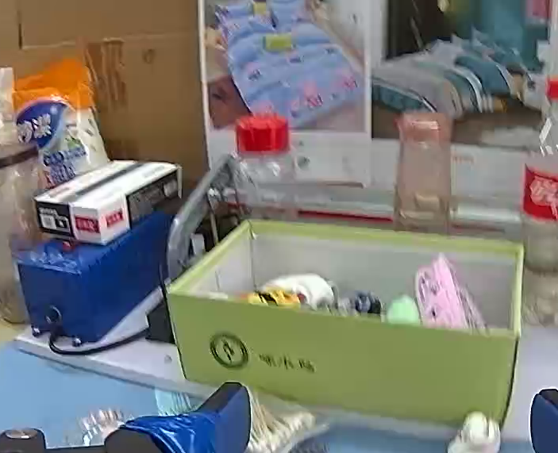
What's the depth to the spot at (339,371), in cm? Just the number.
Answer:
44.4
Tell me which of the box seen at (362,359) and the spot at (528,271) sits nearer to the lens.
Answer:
box seen at (362,359)
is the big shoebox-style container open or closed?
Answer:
It's open, with no lid on it.
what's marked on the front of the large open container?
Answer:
a dark circular logo with some text beside it
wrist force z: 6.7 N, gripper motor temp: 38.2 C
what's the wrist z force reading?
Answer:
The wrist z force reads 6.7 N.
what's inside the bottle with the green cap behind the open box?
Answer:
that cap is red, not green, and the bottle looks empty
